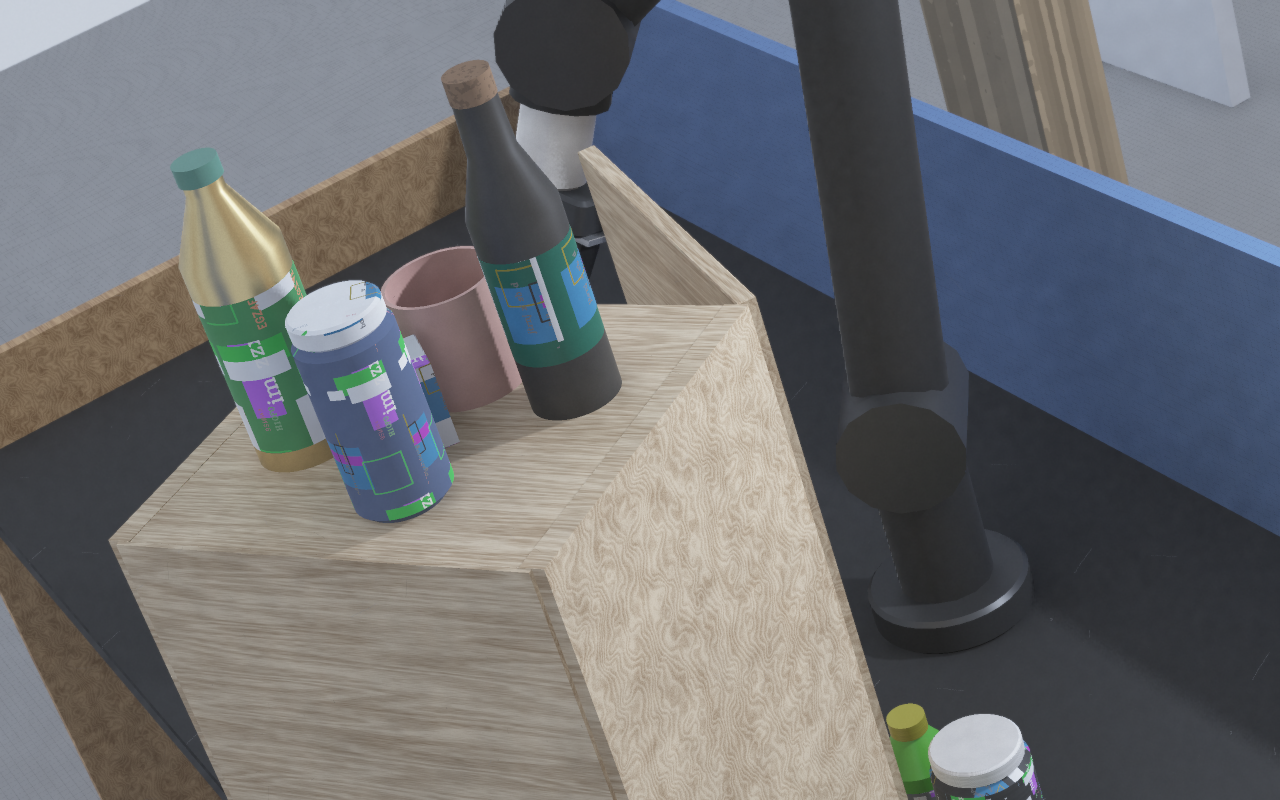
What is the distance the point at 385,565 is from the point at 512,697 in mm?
111

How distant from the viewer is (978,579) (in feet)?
7.98

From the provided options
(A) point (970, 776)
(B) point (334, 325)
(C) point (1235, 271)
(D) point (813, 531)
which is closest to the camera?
(B) point (334, 325)

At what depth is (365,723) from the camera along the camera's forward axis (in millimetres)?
1775

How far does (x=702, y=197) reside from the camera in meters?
3.19

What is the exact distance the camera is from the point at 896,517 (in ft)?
7.86

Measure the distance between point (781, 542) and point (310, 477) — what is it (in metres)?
0.32

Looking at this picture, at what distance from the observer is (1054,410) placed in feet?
8.82

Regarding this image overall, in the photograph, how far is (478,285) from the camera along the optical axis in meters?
1.77

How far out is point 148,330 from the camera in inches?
130.37

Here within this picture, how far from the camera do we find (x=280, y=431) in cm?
178.4

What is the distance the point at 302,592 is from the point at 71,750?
228.0 cm

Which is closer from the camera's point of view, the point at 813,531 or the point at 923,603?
the point at 813,531

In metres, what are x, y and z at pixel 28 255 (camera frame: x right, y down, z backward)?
(-1.175, -0.278, -5.401)

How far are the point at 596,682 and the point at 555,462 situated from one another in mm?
140

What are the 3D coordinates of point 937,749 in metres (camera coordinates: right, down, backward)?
(0.220, 0.259, -2.081)

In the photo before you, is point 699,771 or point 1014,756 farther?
point 1014,756
